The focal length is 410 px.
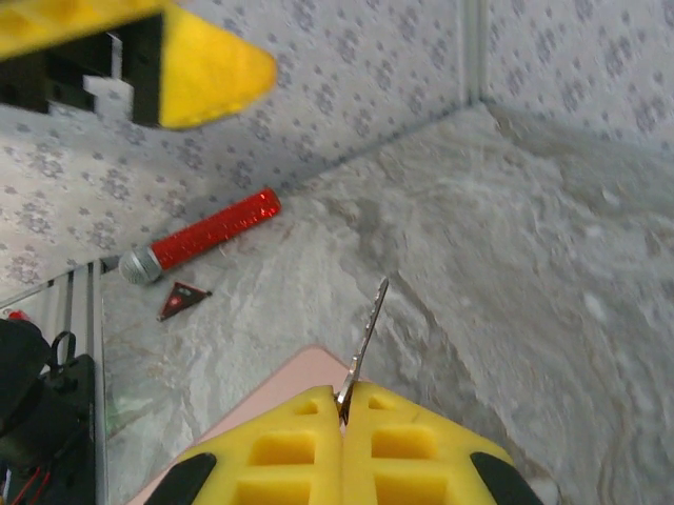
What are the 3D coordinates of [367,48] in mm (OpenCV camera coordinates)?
(45, -325, 654)

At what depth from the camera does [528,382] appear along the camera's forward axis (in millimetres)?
334

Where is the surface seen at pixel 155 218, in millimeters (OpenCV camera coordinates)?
(-282, -52, 630)

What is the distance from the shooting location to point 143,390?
417 millimetres

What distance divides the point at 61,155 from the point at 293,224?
0.315 meters

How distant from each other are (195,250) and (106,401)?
21.3 cm

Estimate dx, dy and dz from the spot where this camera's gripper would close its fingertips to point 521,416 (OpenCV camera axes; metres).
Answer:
(0.140, 0.091, 0.222)

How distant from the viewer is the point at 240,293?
498mm

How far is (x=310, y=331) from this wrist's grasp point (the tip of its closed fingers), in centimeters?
33.8

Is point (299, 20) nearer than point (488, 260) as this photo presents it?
No

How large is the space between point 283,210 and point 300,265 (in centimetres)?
13.6

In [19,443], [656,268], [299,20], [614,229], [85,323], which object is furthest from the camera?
[299,20]

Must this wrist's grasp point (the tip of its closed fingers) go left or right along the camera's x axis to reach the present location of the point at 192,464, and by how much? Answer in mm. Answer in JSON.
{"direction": "left", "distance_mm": 23}

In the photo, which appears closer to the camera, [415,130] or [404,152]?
[404,152]

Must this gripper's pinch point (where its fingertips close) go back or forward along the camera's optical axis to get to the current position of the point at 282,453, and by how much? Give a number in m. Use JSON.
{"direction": "back", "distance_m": 0.020}

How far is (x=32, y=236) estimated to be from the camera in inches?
22.14

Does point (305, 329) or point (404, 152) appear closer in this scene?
point (305, 329)

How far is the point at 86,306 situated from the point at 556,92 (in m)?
0.749

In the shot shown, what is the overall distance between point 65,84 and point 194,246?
394mm

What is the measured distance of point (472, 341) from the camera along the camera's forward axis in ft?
1.230

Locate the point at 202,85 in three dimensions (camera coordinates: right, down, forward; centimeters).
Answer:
(-5.9, -7.2, 17.6)

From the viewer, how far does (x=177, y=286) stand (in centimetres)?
52.5

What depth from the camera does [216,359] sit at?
427 mm

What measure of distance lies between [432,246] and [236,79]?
0.347 metres

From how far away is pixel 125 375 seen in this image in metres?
0.438

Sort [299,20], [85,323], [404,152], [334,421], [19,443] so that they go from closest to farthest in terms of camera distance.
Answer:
1. [334,421]
2. [19,443]
3. [85,323]
4. [299,20]
5. [404,152]

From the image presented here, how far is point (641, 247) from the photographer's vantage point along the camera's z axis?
1.348 feet
